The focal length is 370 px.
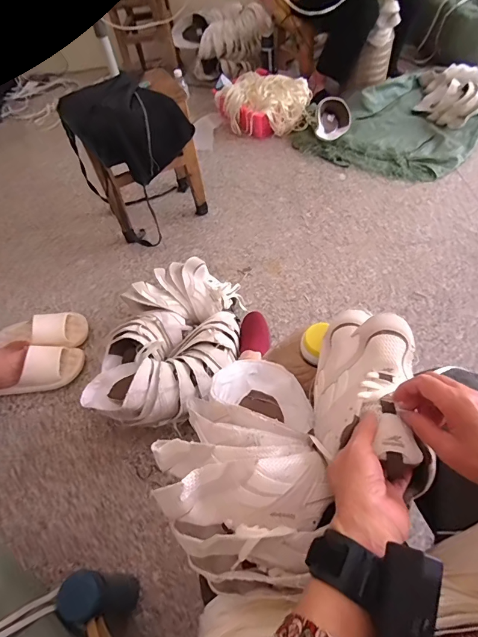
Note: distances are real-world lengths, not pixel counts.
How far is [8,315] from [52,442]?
1.587 ft

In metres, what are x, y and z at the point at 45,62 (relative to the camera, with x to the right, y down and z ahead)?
(-1.102, -1.454, 2.113)

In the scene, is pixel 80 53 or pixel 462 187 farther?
pixel 80 53

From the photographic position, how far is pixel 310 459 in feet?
1.335

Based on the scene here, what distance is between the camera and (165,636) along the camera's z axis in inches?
26.71

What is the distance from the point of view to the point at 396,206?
1295 millimetres

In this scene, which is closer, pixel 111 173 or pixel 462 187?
pixel 111 173

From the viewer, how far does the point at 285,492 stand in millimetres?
373

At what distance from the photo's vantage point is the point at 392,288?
109.3cm

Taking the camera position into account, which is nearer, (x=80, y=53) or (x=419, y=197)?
(x=419, y=197)

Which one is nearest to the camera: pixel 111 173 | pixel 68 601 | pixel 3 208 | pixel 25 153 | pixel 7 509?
pixel 68 601

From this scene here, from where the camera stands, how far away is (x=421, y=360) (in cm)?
95.6

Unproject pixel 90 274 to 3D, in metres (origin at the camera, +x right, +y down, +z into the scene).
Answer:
(-0.490, -0.144, 1.226)

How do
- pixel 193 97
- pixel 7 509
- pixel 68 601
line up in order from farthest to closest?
1. pixel 193 97
2. pixel 7 509
3. pixel 68 601

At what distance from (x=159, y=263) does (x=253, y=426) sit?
0.900m

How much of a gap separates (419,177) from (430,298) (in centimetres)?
57.4

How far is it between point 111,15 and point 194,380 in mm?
1805

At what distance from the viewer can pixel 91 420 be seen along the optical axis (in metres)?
0.931

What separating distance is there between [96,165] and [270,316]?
66.1cm

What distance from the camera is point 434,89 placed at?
1.637 meters

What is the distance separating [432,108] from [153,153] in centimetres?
121.5

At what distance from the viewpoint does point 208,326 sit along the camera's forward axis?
0.917 m

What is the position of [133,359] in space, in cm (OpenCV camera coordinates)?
(-26.5, 10.2, 93.5)
